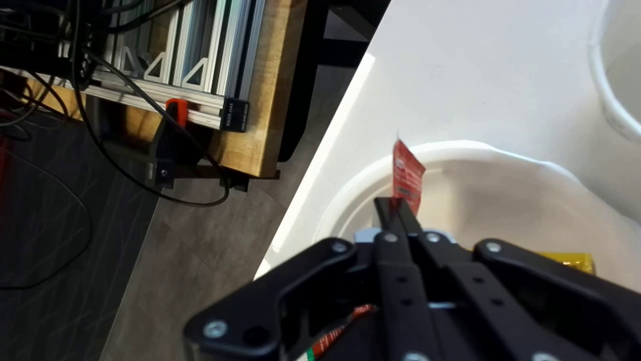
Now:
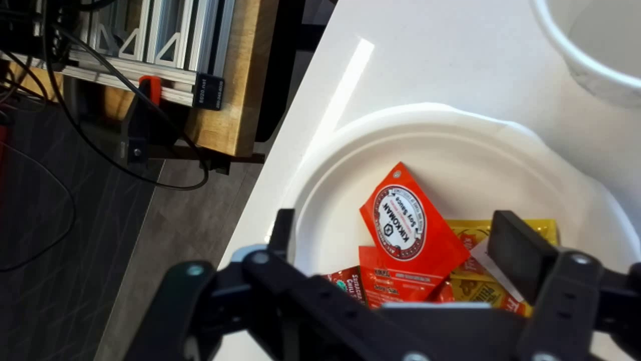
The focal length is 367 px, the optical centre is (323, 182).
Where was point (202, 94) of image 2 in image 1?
[229, 118]
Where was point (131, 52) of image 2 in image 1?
[157, 74]
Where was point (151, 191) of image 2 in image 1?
[156, 201]
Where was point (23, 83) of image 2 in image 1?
[44, 101]
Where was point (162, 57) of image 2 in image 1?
[189, 80]
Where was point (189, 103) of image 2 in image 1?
[216, 126]
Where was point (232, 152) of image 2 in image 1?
[256, 173]
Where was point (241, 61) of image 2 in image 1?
[266, 85]
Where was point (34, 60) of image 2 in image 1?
[56, 79]
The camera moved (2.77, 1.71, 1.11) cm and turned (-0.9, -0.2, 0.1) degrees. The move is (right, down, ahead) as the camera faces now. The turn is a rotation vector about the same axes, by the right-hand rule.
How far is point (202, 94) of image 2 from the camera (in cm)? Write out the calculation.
Same point in image 1: (229, 118)
Lens distortion: small
Without the rotation = (229, 118) rotated by (0.9, 0.2, -0.1) degrees = (230, 112)
Parallax in x = 230 - 202 = 28 px
Pixels from centre = 230 - 323 = -93 px
Depth = (focal length · move right - pixels from centre · move ahead) / parallax = (367 · 2.77 - (-93) · 1.11) / 28 = (1016.59 - (-103.23)) / 28 = 1119.82 / 28 = 40.0 cm
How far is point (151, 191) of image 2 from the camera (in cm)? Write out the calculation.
Same point in image 1: (156, 201)
Lens distortion: small
Without the rotation = (156, 201) rotated by (0.9, 0.2, -0.1) degrees = (158, 195)
Parallax in x = 158 - 151 = 7 px, too small to triangulate
Depth by eye ≈ 182.5 cm
